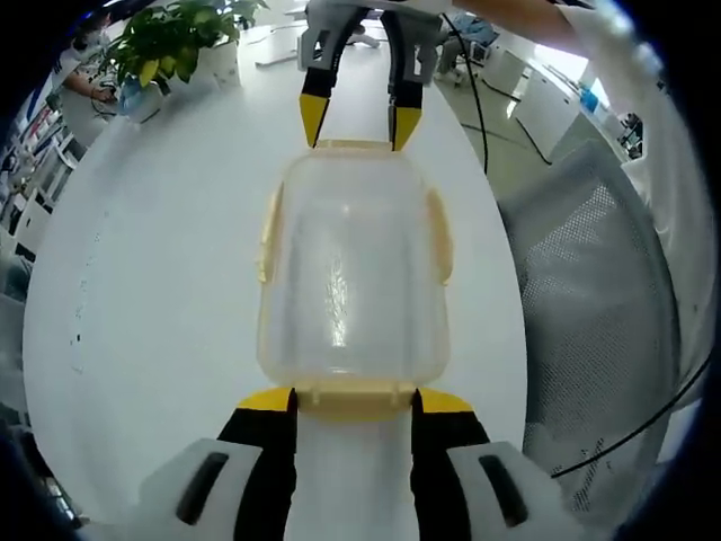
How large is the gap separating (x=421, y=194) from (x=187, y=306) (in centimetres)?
27.5

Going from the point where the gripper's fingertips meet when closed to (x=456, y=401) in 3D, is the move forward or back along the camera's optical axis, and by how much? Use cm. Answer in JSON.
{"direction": "back", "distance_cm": 3.9}

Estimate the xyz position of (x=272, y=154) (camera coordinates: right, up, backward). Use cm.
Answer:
(-11.0, 15.8, -26.3)

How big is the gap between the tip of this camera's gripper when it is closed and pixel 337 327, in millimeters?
74

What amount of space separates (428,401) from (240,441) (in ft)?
0.252

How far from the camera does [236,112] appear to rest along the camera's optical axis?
306 mm

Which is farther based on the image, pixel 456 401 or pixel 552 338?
pixel 552 338

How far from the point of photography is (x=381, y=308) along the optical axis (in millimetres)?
204

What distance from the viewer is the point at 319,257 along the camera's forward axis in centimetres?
21.6

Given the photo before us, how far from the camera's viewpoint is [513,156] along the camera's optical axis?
154.3 cm

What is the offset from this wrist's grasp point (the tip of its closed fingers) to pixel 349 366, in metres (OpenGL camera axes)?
(-0.004, -0.022, -0.061)

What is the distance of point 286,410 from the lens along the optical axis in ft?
0.272

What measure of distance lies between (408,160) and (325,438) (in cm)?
31.3

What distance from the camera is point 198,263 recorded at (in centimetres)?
20.7

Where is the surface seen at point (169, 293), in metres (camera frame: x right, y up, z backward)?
(-0.198, -0.016, -0.194)

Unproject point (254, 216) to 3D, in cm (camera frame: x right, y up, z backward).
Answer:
(-10.9, 6.5, -22.9)

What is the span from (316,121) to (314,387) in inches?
7.13

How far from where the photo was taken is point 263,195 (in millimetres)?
239

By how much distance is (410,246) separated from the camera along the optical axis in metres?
0.226

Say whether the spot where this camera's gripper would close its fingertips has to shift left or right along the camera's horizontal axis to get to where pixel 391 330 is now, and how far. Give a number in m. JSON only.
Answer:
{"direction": "right", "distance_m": 0.031}

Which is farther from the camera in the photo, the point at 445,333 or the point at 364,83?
the point at 364,83

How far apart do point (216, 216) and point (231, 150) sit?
120 mm

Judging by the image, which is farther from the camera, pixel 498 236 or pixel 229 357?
pixel 498 236

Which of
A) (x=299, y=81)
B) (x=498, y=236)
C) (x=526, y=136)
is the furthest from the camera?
(x=526, y=136)

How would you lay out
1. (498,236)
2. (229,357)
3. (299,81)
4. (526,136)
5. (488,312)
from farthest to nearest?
(526,136) > (299,81) > (498,236) > (488,312) > (229,357)

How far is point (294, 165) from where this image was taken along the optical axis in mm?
255

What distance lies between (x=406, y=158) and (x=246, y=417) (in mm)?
304
